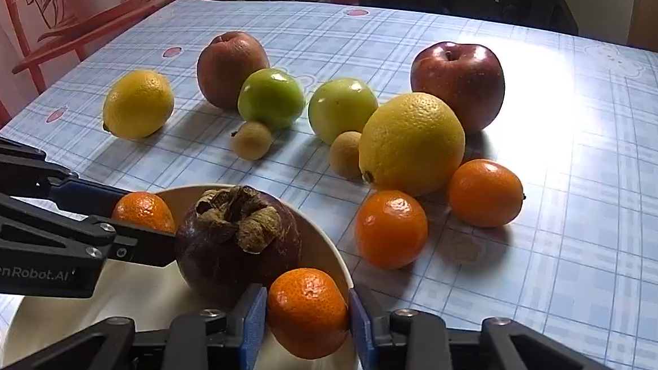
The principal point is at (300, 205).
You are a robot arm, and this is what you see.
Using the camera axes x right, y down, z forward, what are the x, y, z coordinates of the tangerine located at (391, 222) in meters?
(0.042, 0.014, 0.207)

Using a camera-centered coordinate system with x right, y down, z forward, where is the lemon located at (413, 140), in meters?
(0.058, -0.028, 0.223)

